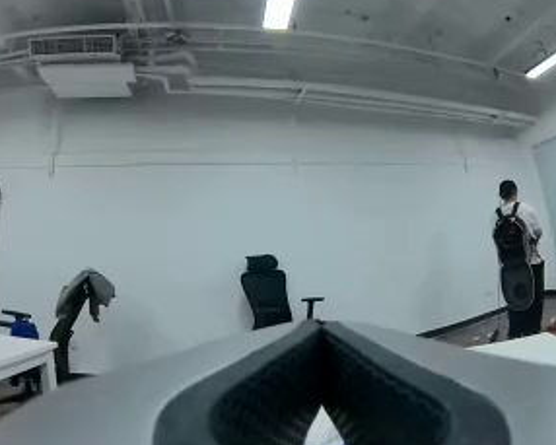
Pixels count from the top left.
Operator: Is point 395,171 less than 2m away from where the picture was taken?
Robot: nope
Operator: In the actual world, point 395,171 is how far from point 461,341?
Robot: That's roughly 2.1m.
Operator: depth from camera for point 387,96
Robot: Approximately 2.8m.
